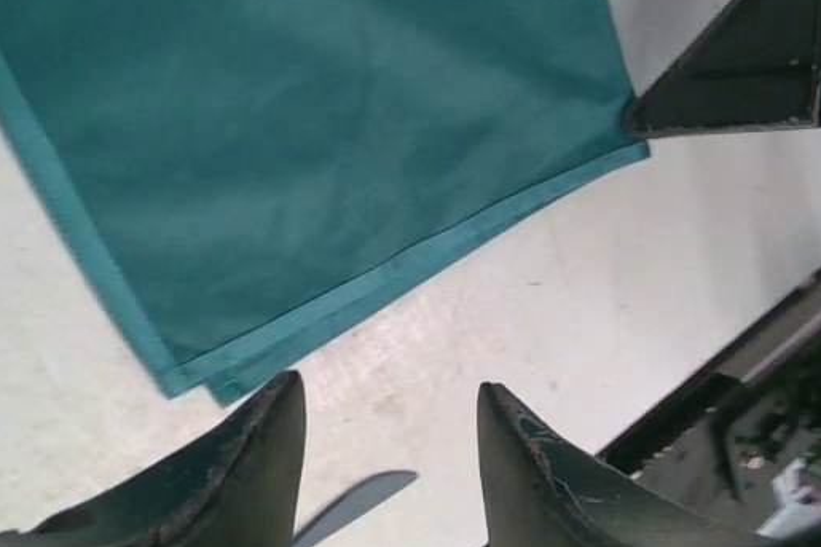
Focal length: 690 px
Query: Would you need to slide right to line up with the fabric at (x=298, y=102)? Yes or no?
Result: No.
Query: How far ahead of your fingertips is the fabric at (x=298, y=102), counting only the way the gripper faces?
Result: Roughly 0.148 metres.
